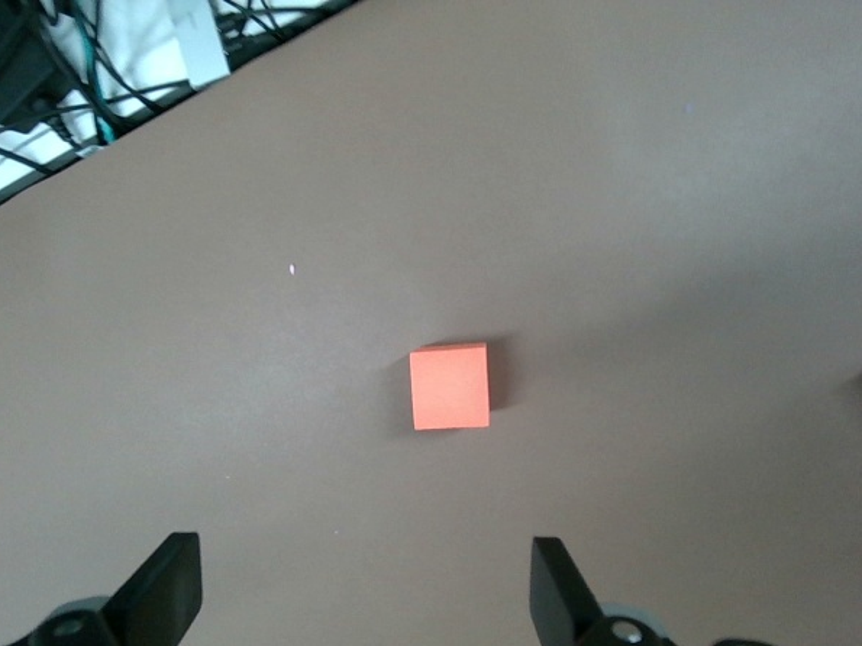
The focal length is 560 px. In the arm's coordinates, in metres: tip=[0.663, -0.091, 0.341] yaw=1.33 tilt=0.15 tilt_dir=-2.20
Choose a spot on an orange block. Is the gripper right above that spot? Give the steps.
Orange block: at (449, 387)
Spot straight below the gripper: (441, 420)
Error right in the image ≈ 0.007 m
Error up in the image ≈ 0.026 m
Image right, in the arm's axes = (cos(yaw), sin(yaw)) = (cos(1.33), sin(1.33)) = (0.238, 0.971)
Image up, in the arm's axes = (-sin(yaw), cos(yaw)) = (-0.971, 0.238)
Move = error right × image right + error up × image up = 0.007 × (0.238, 0.971) + 0.026 × (-0.971, 0.238) = (-0.024, 0.013) m
Target = tip + move = (0.663, -0.091) + (-0.024, 0.013) = (0.639, -0.078) m
Distance to move = √((-0.024)² + 0.013²) = 0.027 m
Lined up (within 0.02 m)? 0.027 ≥ 0.02, so no
